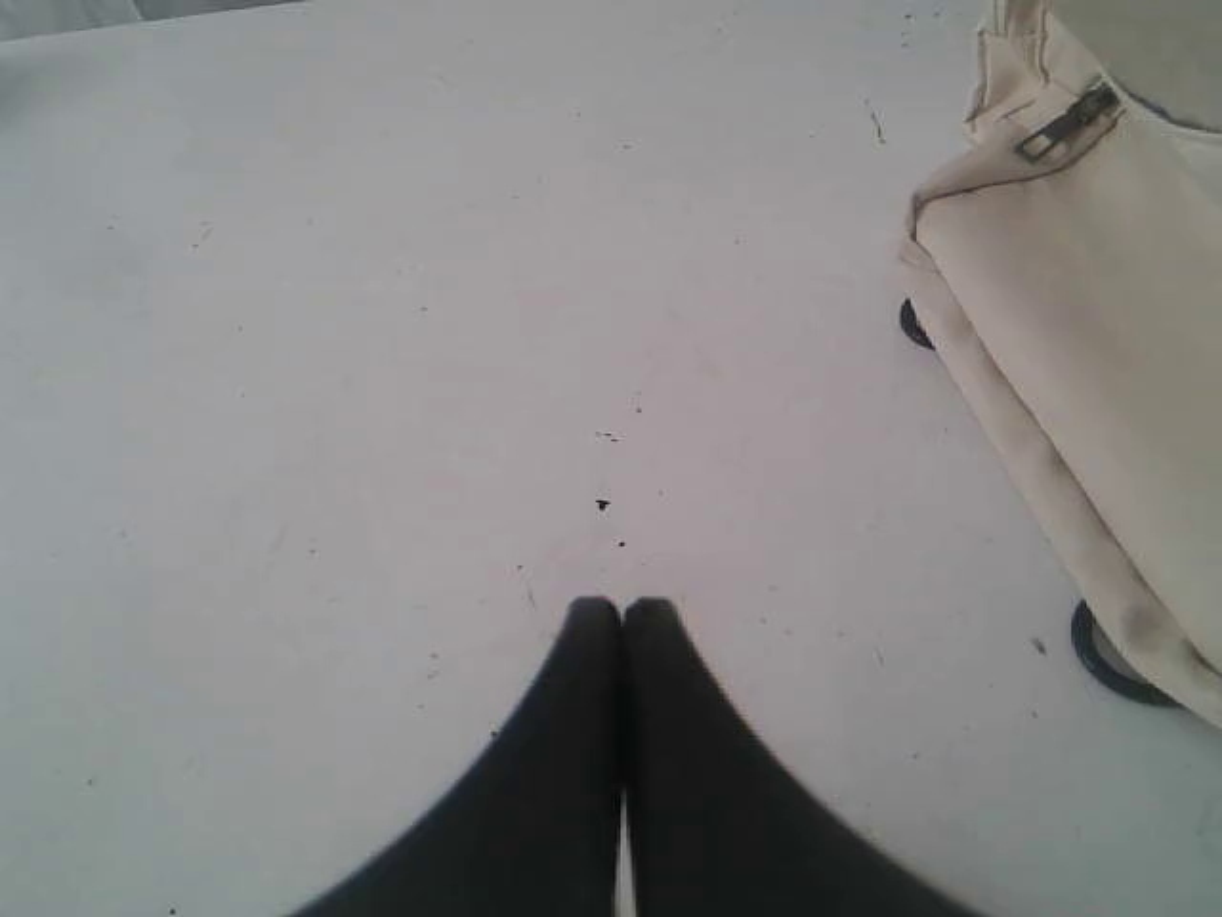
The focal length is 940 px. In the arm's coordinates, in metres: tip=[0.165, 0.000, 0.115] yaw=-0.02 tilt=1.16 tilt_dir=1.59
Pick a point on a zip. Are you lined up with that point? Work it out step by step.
Zip: pixel (1041, 142)
Spot straight below the gripper: below the image
Gap right in the image ≈ 0.152 m
Gap up in the image ≈ 0.258 m
Image right, in the arm's axes = (cos(yaw), sin(yaw)) = (cos(-0.02), sin(-0.02)) = (1.000, -0.020)
Image up, in the arm's axes = (-sin(yaw), cos(yaw)) = (0.020, 1.000)
Move = gap right · image right + gap up · image up = 0.152 · (1.000, -0.020) + 0.258 · (0.020, 1.000) = (0.157, 0.255) m
Target = tip + move = (0.165, 0.000) + (0.157, 0.255) = (0.322, 0.255) m
Length of the move = √(0.157² + 0.255²) = 0.299 m
Lined up (within 0.02 m)? 0.299 ≥ 0.02, so no
